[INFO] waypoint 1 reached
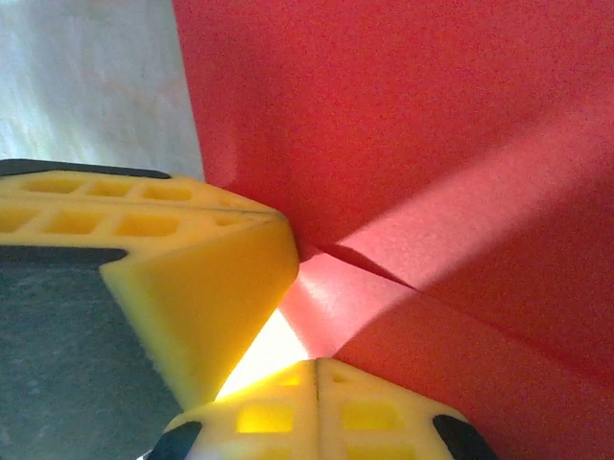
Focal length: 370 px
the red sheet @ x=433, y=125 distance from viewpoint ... 55 mm
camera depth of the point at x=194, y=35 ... 86 mm
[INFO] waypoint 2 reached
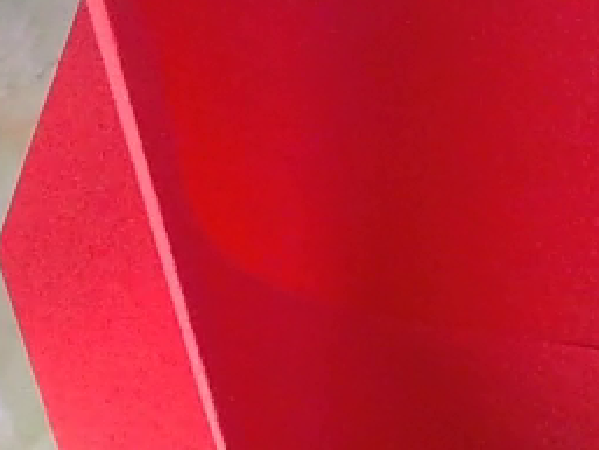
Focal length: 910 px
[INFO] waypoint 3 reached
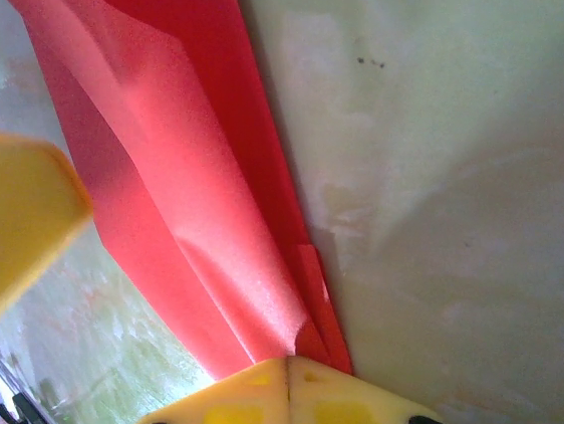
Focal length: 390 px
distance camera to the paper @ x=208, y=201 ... 86 mm
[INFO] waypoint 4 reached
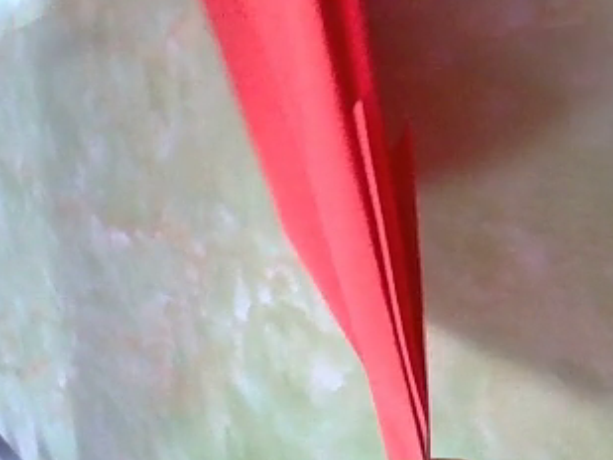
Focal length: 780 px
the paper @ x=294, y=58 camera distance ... 140 mm
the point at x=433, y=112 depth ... 136 mm
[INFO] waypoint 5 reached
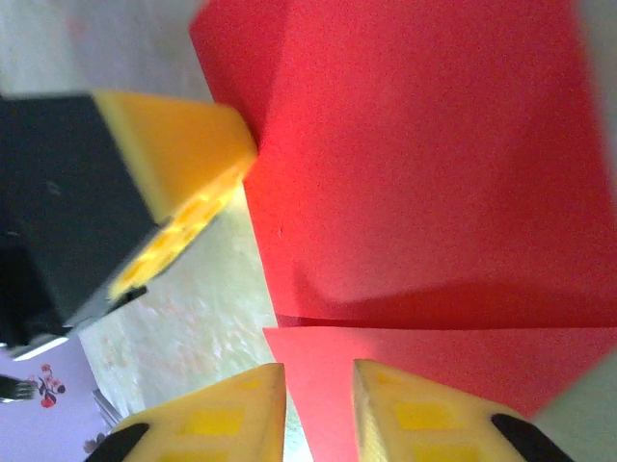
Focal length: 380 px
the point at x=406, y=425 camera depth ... 62 mm
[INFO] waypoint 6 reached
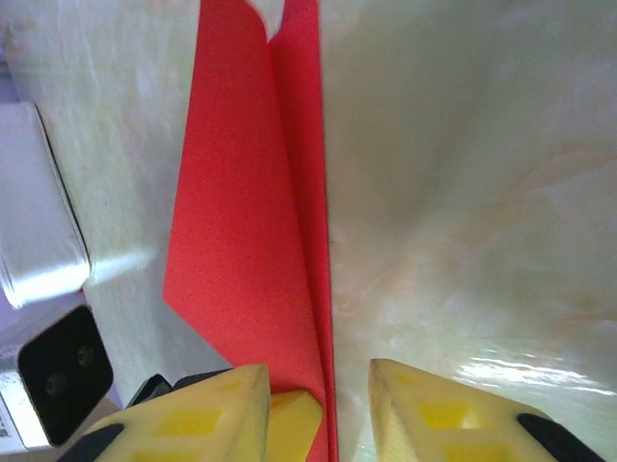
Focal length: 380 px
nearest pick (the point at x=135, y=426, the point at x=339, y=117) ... the point at x=135, y=426
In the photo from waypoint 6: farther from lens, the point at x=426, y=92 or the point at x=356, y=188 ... the point at x=356, y=188
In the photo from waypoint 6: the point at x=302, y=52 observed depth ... 125 mm
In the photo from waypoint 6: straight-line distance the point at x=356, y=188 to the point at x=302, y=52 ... 49 mm
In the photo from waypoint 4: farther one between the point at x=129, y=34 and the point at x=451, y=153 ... the point at x=129, y=34
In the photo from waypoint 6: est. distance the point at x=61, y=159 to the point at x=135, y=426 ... 506 mm
